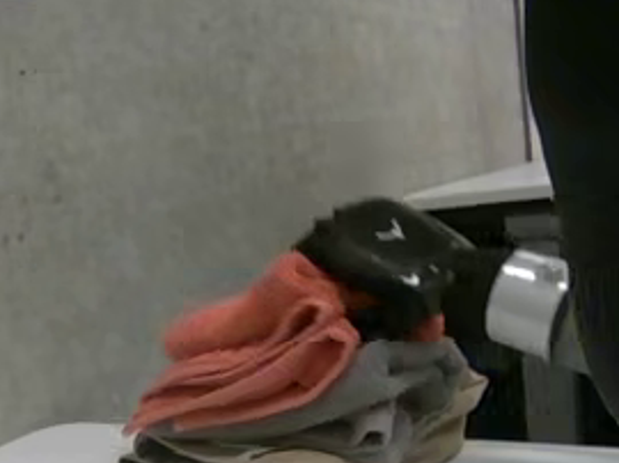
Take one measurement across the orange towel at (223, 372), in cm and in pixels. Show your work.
Actual size ≈ 20.7 cm
Endpoints: (130, 430), (355, 293)
Size in the image = √((355 − 130)² + (430 − 293)²) = 263 px
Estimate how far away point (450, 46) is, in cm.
213.8
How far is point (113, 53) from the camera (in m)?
1.107
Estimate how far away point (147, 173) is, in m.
1.158
